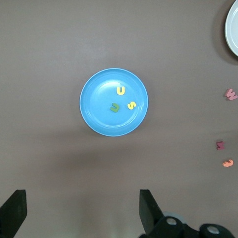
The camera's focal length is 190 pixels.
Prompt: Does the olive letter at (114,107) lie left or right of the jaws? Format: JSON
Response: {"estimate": "right"}

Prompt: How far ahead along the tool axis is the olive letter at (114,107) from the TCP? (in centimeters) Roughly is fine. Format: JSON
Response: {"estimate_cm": 42}

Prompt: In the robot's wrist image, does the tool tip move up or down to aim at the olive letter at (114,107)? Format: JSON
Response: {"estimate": "up"}

